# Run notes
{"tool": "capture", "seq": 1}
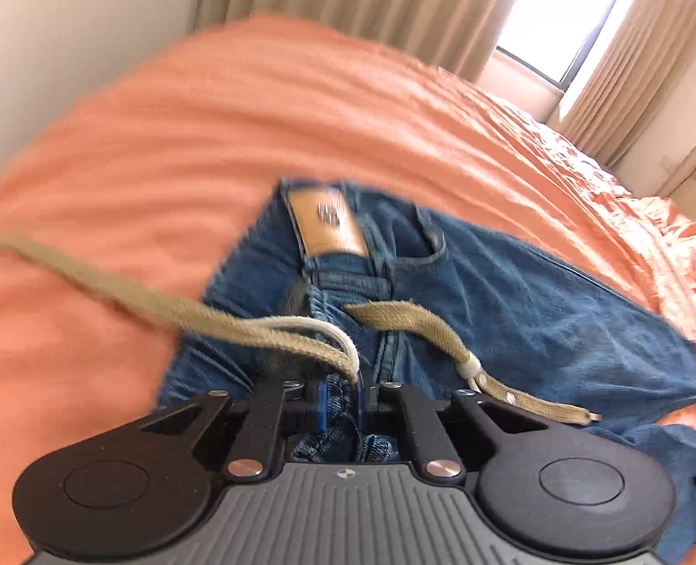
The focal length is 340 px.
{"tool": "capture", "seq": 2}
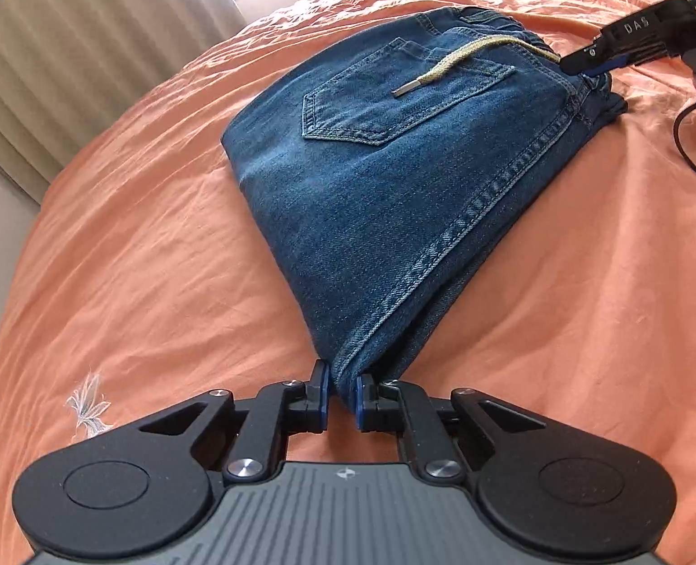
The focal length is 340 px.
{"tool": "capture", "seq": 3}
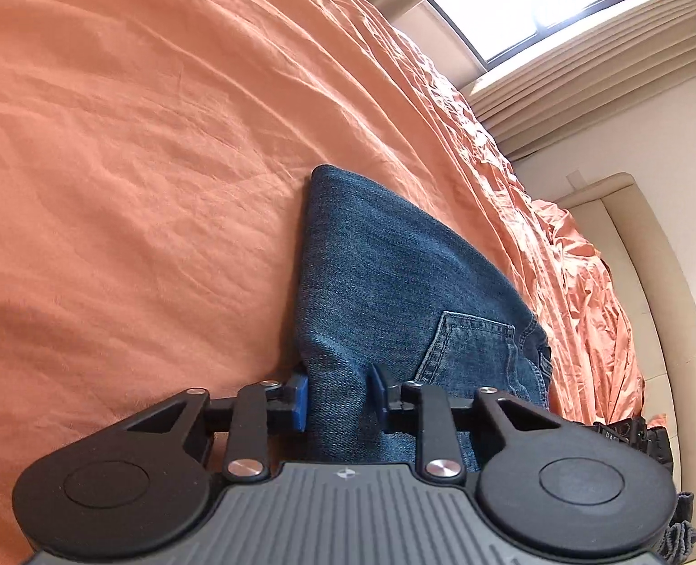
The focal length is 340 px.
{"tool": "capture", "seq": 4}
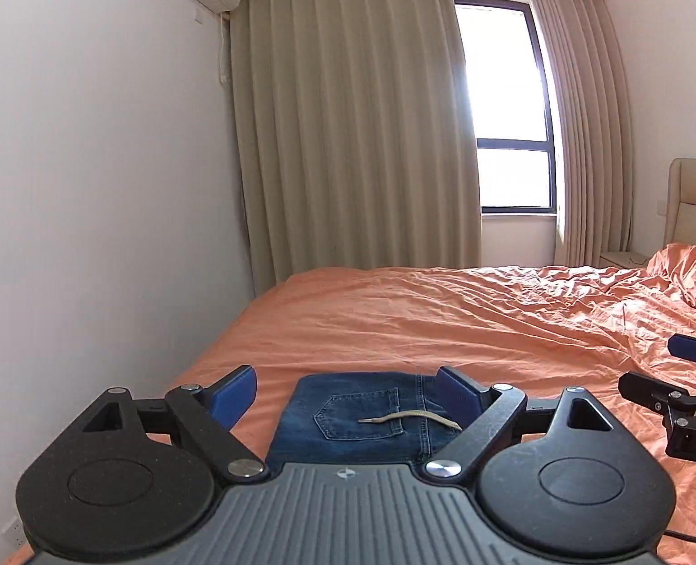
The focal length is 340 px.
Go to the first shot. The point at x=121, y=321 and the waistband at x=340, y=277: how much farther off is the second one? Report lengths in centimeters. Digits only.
4.9

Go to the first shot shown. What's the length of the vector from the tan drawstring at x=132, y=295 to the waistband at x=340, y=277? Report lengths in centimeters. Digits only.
13.1

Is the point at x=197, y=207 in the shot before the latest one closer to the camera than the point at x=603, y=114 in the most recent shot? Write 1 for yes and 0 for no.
1

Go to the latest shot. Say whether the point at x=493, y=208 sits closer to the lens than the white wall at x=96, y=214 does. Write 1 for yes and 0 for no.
0

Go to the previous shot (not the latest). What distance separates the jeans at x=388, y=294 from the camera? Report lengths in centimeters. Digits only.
17.6

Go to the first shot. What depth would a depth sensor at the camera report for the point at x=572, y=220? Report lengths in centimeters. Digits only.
52.0

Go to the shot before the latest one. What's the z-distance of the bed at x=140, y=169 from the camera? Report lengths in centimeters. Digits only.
11.7

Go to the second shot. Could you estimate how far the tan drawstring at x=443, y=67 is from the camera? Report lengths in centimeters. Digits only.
20.7

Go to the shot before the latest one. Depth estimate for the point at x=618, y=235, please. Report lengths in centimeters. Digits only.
127.6

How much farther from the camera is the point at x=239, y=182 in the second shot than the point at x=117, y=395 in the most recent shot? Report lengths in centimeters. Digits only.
17.2

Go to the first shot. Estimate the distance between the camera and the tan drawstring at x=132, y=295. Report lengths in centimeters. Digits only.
17.0

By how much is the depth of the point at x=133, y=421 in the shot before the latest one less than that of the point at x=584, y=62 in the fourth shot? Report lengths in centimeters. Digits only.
130.1

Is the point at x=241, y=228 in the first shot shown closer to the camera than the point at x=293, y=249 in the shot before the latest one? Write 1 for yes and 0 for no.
0

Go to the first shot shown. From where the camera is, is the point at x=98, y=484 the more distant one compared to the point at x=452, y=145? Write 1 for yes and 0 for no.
0

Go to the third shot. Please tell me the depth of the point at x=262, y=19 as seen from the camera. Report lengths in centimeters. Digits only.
21.7

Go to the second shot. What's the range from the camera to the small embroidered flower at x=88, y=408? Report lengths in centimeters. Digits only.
20.4

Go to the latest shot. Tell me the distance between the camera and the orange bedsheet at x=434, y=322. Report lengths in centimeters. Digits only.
84.5

